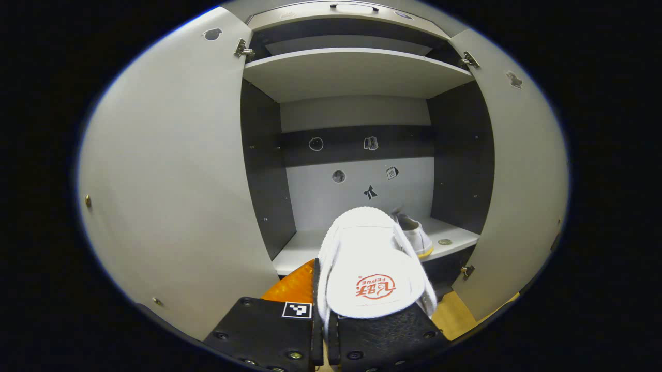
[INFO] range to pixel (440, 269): 37.3 cm
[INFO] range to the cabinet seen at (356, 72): 27.9 cm
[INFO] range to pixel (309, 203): 53.2 cm
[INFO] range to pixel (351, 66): 24.8 cm
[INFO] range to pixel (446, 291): 28.7 cm
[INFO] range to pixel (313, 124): 46.5 cm
